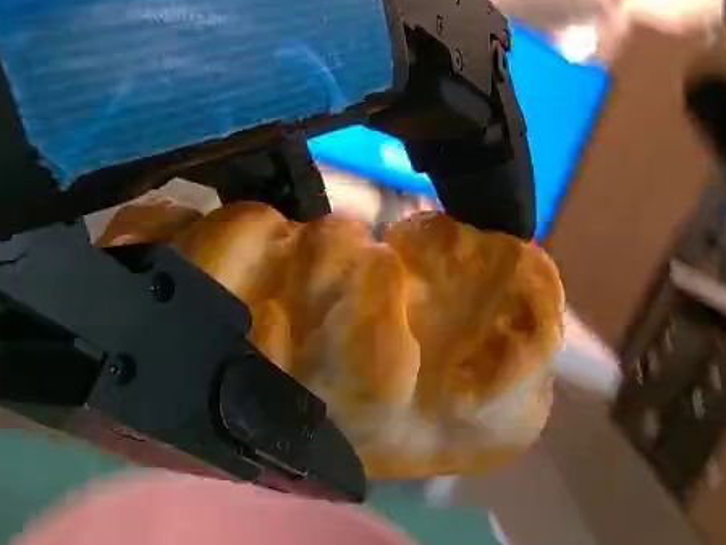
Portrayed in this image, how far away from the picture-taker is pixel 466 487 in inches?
85.99

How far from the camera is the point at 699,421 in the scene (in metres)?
2.821

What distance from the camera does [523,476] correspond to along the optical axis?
95.95 inches

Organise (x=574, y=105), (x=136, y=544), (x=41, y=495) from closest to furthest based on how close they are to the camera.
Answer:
(x=136, y=544), (x=41, y=495), (x=574, y=105)

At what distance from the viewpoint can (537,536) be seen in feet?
6.790

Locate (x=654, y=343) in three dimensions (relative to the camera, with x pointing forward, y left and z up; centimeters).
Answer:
(341.3, -162.0, -39.6)

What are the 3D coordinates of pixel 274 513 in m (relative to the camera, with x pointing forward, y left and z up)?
(0.315, 0.044, -0.119)

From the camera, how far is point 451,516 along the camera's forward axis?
0.552m

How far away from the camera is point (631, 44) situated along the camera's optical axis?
12.955 ft

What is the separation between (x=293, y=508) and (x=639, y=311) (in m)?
3.796

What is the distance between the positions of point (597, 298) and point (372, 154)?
10.410 ft

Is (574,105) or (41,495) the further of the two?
(574,105)

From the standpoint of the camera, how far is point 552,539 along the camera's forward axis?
208.3 cm

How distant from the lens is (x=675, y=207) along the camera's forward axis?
12.215 ft

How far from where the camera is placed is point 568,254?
4.161m

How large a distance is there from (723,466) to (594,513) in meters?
0.644

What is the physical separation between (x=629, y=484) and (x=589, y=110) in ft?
6.969

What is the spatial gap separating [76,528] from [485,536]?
392 mm

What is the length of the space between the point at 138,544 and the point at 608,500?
2646mm

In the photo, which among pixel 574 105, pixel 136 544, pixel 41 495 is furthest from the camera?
pixel 574 105

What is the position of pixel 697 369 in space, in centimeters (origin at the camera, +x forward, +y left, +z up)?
(298.9, -164.3, -47.7)
